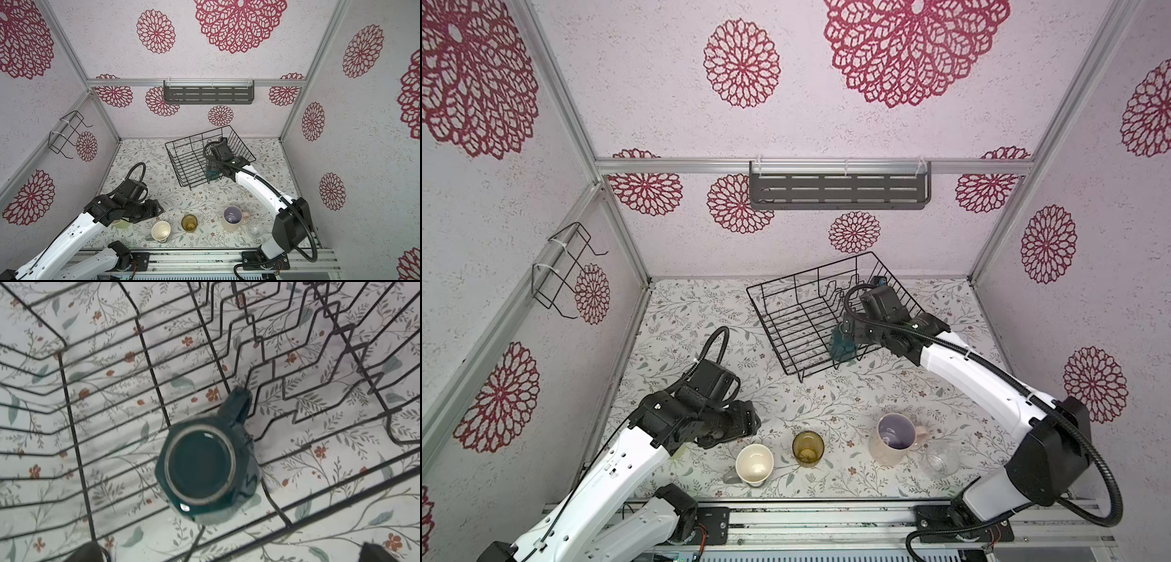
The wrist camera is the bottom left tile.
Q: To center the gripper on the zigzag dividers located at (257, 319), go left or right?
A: I'd say right.
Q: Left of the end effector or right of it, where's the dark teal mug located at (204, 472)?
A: Confirmed: left.
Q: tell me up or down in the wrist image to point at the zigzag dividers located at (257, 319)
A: Shift up.
